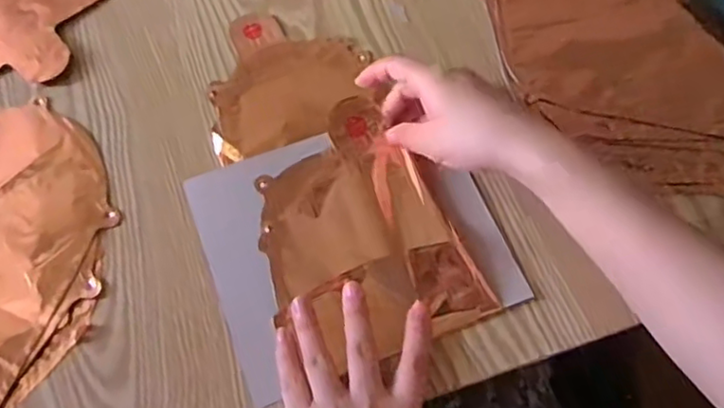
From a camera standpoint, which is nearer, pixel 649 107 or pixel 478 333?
pixel 478 333

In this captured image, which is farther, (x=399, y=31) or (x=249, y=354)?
(x=399, y=31)

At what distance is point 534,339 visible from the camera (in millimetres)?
433

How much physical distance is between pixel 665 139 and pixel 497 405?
0.243 metres

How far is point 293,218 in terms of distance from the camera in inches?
17.64

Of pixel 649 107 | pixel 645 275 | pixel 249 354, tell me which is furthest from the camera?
pixel 649 107

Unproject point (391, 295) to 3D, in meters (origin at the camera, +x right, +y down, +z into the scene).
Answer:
(0.019, 0.061, 0.440)

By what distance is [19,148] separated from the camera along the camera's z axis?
1.535 ft

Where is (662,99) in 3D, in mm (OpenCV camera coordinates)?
(226, -80, 498)

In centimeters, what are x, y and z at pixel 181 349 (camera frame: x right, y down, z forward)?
(-12.0, 9.6, 42.4)

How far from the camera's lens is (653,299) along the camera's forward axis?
0.385 meters

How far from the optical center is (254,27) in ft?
1.678

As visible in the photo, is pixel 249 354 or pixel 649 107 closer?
pixel 249 354

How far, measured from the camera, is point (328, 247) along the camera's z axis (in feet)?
1.463

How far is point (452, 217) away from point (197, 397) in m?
0.207

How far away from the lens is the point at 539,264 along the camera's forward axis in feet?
1.481

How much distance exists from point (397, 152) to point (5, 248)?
0.926 feet

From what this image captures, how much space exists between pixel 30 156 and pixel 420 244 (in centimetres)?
29.3

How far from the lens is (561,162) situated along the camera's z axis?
0.381 m

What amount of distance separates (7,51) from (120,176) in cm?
14.8

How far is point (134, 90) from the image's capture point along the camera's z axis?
489mm

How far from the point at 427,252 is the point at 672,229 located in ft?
0.490

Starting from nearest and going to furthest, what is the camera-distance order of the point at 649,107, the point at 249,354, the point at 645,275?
1. the point at 645,275
2. the point at 249,354
3. the point at 649,107
